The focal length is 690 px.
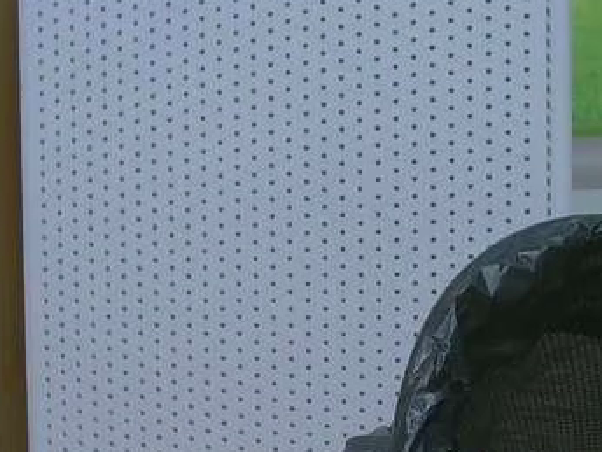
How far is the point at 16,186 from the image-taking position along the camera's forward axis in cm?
81.0

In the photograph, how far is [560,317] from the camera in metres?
0.266

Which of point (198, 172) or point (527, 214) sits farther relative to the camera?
point (198, 172)

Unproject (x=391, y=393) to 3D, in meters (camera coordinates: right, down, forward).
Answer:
(0.085, 0.158, 0.636)

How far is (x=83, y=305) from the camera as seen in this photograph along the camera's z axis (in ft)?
2.369

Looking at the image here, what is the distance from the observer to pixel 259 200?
0.681m

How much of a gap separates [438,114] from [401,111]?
0.113ft

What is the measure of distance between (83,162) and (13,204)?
0.134 meters

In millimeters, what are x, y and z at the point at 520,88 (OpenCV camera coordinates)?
(200, -125, 625)

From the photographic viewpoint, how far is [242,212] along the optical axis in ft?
2.246

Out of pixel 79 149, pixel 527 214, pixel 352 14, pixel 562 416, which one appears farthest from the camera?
pixel 79 149

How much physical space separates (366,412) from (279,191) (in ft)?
0.747

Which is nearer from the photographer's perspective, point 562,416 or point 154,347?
point 562,416

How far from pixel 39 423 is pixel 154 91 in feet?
1.188

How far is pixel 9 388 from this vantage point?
78.7cm

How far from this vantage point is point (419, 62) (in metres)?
0.649

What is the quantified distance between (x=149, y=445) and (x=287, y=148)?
1.081 ft

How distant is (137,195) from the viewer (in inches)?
28.07

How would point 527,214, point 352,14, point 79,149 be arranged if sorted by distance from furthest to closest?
point 79,149 → point 352,14 → point 527,214

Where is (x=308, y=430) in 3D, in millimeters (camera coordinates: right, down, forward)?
(8, 198, 655)

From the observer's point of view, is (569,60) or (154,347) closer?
(569,60)

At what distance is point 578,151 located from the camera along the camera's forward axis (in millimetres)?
1101

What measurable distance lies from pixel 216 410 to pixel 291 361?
0.093 m
